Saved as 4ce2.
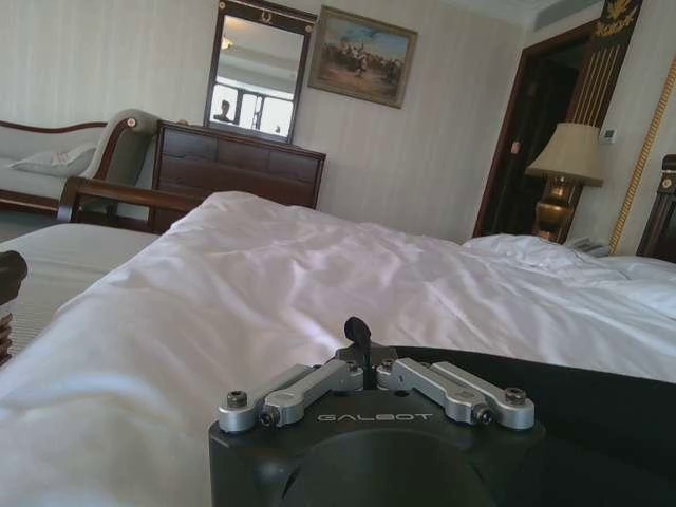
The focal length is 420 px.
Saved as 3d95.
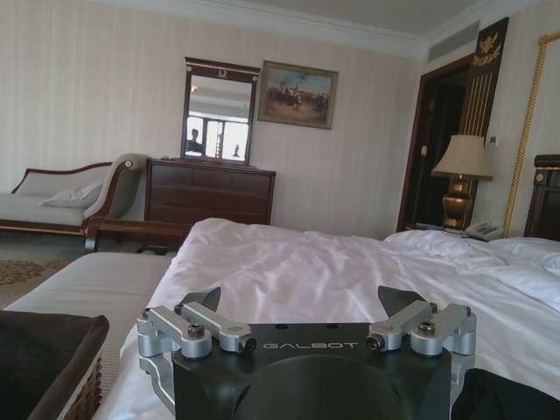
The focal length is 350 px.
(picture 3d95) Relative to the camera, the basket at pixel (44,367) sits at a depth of 0.5 meters.
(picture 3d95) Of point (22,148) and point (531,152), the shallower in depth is point (531,152).
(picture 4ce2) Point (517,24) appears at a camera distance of 3.5 meters.
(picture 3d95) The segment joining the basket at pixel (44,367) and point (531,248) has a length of 2.1 meters.
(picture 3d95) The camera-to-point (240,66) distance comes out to 3.5 meters.
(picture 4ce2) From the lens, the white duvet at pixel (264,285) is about 0.6 meters away.
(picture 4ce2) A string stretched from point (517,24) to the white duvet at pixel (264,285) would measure 3.9 meters.
